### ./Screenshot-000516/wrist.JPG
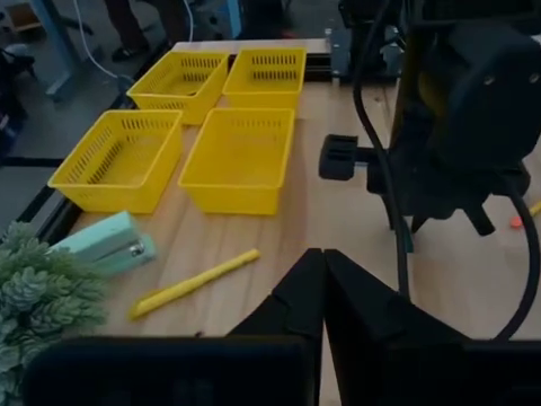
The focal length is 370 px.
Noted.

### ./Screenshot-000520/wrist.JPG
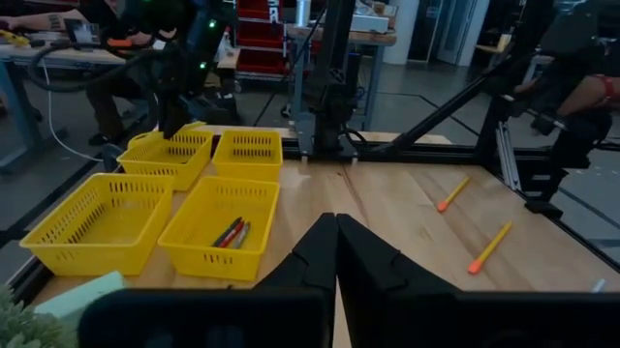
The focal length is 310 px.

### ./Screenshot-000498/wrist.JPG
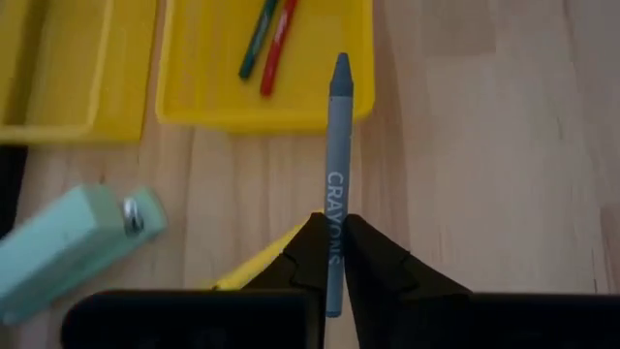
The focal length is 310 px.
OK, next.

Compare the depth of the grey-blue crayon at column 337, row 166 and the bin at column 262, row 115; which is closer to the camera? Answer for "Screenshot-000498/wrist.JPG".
the grey-blue crayon
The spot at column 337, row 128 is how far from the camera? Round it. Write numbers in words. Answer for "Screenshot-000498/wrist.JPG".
ten centimetres
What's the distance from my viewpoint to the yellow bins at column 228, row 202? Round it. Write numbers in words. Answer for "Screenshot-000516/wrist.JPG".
forty-one centimetres
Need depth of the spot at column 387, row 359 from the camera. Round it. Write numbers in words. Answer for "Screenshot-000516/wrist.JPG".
six centimetres
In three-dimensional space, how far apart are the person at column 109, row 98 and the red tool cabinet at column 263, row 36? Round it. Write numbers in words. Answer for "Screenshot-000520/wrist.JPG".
one hundred seventy-six centimetres
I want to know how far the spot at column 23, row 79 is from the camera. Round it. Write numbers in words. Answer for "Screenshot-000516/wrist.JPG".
two hundred sixty-six centimetres
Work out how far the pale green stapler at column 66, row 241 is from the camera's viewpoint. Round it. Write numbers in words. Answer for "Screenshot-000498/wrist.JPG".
sixteen centimetres
